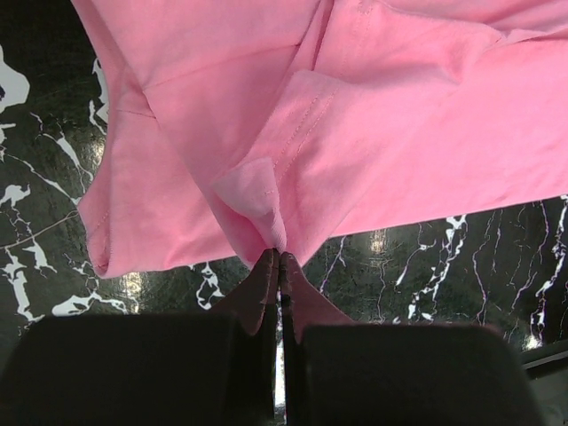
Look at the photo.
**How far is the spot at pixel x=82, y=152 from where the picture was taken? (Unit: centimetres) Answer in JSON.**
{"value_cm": 19.8}

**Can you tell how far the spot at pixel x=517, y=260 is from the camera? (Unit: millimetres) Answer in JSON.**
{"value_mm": 328}

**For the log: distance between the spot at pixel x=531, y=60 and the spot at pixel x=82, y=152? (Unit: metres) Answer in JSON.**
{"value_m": 0.323}

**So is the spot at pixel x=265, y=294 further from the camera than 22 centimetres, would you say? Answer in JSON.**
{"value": false}

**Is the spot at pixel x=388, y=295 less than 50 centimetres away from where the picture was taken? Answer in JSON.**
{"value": true}

